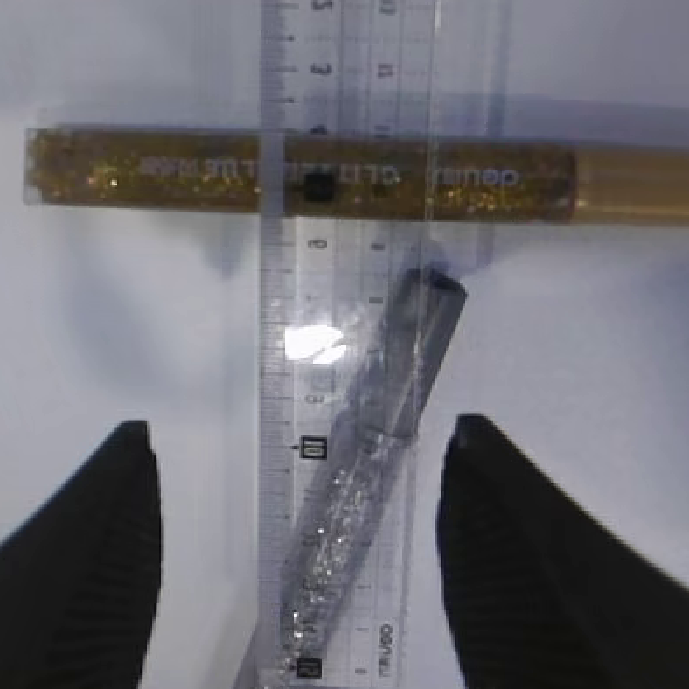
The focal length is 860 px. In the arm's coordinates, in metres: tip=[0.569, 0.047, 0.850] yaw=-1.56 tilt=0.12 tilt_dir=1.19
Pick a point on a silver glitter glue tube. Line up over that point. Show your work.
Silver glitter glue tube: at (378, 422)
Going straight down, the gripper lands at: (314, 322)
Gap right in the picture ~ 0.013 m
Gap up in the picture ~ -0.020 m
Picture right, in the arm's axes = (cos(yaw), sin(yaw)) = (cos(-1.56), sin(-1.56)) = (0.011, -1.000)
Picture up, in the arm's axes = (-sin(yaw), cos(yaw)) = (1.000, 0.011)
Move = gap right * picture right + gap up * picture up = 0.013 * (0.011, -1.000) + (-0.020) * (1.000, 0.011) = (-0.020, -0.013) m
New position = tip + move = (0.569, 0.047) + (-0.020, -0.013) = (0.549, 0.034) m
Length of the move = sqrt((-0.020)**2 + (-0.013)**2) = 0.024 m
Lined up already (within 0.02 m)? 0.024 >= 0.02, so no
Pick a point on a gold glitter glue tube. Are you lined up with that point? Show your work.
Gold glitter glue tube: at (445, 180)
Going straight down, the gripper lands at: (314, 322)
Gap right in the picture ~ 0.022 m
Gap up in the picture ~ 0.026 m
Picture right, in the arm's axes = (cos(yaw), sin(yaw)) = (cos(-1.56), sin(-1.56)) = (0.011, -1.000)
Picture up, in the arm's axes = (-sin(yaw), cos(yaw)) = (1.000, 0.011)
Move = gap right * picture right + gap up * picture up = 0.022 * (0.011, -1.000) + 0.026 * (1.000, 0.011) = (0.026, -0.022) m
New position = tip + move = (0.569, 0.047) + (0.026, -0.022) = (0.595, 0.025) m
Length of the move = sqrt(0.026**2 + (-0.022)**2) = 0.034 m
Lined up (within 0.02 m)? 0.034 >= 0.02, so no
